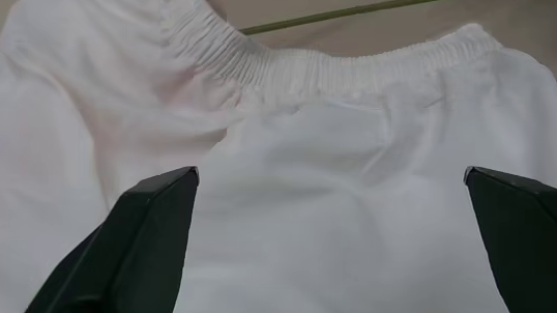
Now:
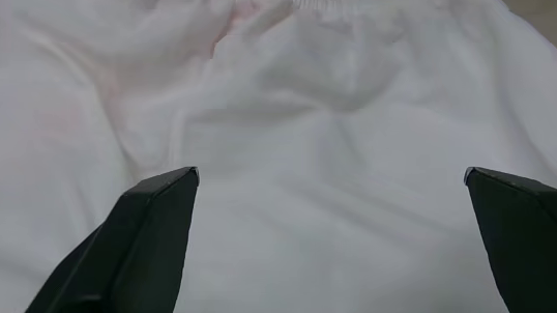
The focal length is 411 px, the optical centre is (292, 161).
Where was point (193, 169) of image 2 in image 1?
on the gripper
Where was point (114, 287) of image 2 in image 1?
on the gripper
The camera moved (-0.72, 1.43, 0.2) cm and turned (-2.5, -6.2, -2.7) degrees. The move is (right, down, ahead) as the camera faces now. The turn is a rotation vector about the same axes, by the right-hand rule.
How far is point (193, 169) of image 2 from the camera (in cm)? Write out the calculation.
Match in image 1: it moves with the camera, so can't triangulate
Depth by eye ≈ 9.9 cm
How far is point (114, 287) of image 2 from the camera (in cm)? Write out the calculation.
Match in image 1: it moves with the camera, so can't triangulate
Depth by eye ≈ 6.1 cm
